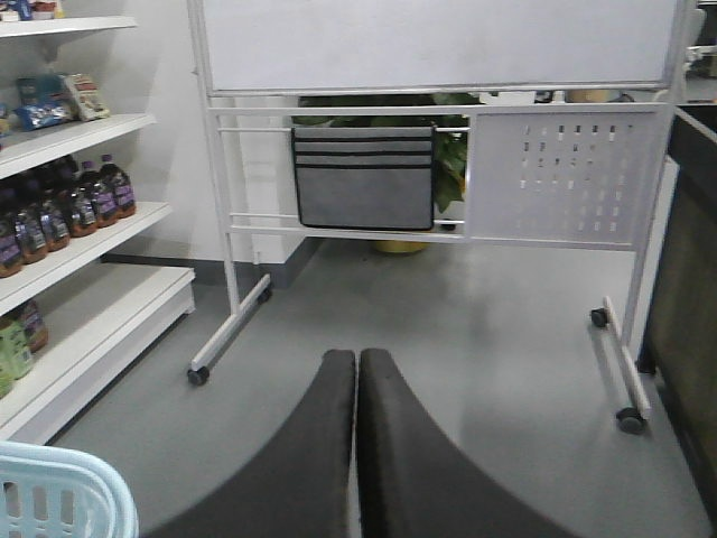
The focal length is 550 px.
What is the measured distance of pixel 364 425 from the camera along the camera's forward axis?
9.9 cm

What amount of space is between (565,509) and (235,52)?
4.484 ft

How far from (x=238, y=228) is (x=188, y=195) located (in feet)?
1.638

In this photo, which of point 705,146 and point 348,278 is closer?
point 705,146

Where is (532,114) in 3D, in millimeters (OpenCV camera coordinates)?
(441, -341, 1382)

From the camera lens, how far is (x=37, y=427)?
4.592 ft

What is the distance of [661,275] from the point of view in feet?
4.809

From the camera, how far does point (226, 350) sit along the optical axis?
181.7 centimetres

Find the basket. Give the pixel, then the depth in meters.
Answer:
(67, 482), 0.338 meters

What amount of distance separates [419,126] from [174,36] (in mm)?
934

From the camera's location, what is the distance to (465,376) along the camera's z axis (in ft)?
5.346

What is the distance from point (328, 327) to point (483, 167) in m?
0.791

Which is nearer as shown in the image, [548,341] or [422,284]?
[548,341]

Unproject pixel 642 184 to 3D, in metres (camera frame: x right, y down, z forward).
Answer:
(0.716, -0.169, 1.390)

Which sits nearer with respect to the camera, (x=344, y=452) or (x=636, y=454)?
(x=344, y=452)

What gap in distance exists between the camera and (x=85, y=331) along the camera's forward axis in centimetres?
165.8

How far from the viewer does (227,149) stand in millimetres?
1918

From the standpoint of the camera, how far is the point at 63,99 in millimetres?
1761
